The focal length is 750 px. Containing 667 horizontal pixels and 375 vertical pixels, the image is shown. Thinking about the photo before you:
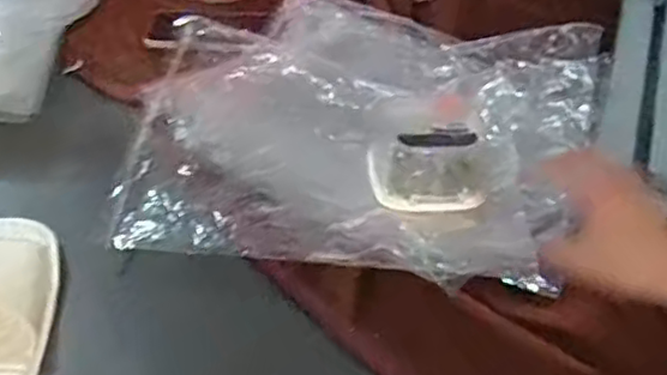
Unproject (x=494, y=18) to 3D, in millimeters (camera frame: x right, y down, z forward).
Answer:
(239, -250, 1135)

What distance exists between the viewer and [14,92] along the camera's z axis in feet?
2.498

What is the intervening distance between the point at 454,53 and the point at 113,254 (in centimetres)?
45.7

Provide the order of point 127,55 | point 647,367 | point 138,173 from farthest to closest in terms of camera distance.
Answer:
point 127,55
point 138,173
point 647,367

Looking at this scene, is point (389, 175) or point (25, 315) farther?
point (389, 175)

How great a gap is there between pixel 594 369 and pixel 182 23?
1.801ft

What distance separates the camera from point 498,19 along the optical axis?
113.1cm

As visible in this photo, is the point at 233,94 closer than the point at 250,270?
No

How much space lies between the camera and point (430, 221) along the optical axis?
73.3cm

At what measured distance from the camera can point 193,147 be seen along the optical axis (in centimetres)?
76.0

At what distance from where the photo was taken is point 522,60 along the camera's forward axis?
0.842 m

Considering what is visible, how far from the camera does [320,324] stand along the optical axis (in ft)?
2.078

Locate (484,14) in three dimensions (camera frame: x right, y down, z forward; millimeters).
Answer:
(225, -258, 1145)

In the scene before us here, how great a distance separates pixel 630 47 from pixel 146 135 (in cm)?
57.0

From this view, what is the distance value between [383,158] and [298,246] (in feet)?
0.524

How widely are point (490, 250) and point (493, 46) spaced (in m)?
0.286

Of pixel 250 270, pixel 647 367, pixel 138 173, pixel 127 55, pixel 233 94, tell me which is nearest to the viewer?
pixel 647 367

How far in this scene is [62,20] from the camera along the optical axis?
88.0cm

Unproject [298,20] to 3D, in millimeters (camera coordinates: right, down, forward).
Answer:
(-46, -213, 973)

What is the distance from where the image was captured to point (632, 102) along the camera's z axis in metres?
0.805

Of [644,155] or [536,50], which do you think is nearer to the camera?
[644,155]

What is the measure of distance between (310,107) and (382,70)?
12.3 centimetres

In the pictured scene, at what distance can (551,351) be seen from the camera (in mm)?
623
